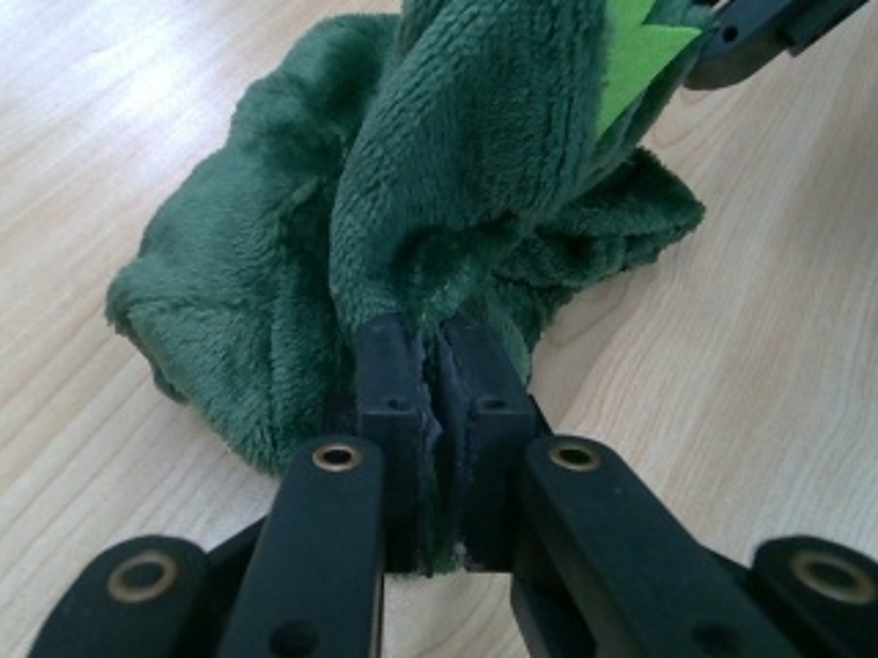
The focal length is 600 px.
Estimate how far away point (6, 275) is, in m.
0.201
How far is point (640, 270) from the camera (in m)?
0.193
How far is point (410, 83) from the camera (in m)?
0.092
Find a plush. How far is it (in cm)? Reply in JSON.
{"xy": [429, 185], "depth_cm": 9.9}
